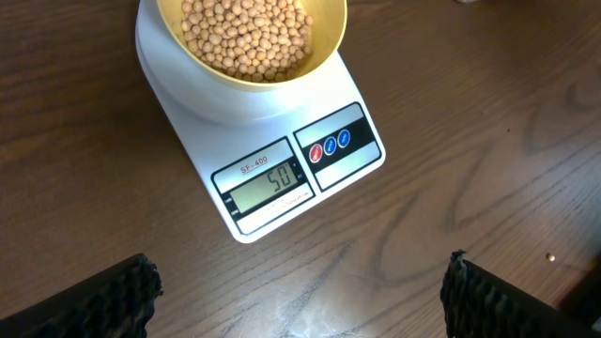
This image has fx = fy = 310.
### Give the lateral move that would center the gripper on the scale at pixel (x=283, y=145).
Approximately 0.6 in to the left.

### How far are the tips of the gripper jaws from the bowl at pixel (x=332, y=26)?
7.0 in from the fingertips.

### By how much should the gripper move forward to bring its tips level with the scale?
Looks like 6.2 in.

